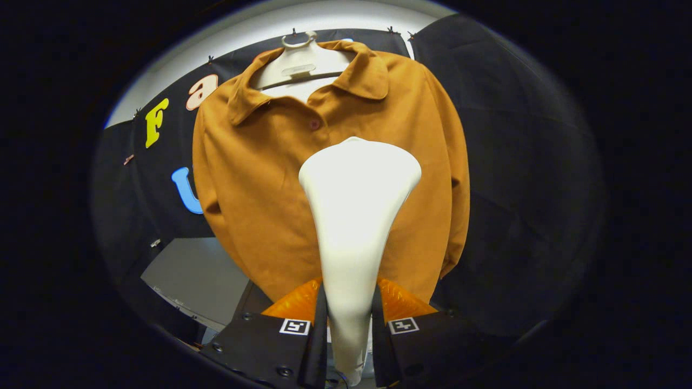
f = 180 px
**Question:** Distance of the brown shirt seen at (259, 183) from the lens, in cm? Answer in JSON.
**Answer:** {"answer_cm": 21.7}

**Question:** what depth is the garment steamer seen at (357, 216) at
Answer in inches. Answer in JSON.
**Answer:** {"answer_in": 4.2}

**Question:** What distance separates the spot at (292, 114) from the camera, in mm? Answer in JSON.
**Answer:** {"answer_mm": 185}

